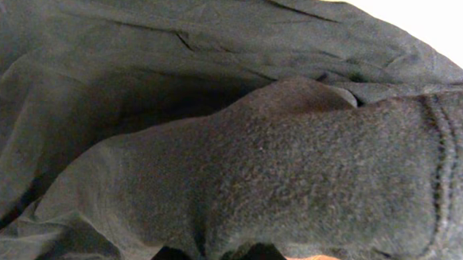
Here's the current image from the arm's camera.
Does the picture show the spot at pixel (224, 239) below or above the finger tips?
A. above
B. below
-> B
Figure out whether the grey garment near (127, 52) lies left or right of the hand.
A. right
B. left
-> B
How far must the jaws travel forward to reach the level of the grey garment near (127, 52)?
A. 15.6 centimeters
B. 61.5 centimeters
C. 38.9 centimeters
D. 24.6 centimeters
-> A
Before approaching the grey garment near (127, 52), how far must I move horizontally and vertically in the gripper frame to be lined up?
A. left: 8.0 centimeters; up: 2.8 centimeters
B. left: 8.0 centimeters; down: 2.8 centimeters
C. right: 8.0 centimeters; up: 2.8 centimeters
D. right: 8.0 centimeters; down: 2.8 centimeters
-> A
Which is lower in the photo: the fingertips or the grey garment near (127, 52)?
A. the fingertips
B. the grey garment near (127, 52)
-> A
